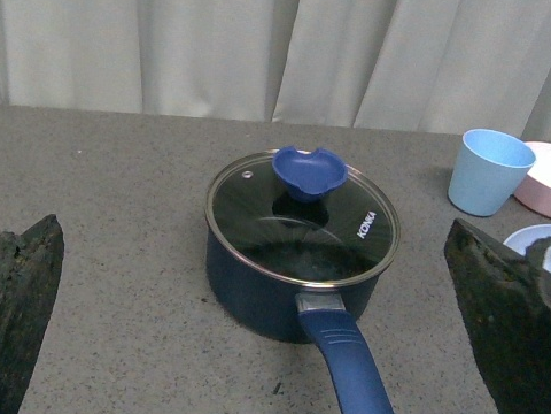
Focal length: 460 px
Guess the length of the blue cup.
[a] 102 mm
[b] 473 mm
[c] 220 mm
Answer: a
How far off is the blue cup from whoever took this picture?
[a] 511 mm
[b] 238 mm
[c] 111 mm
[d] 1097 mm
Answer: a
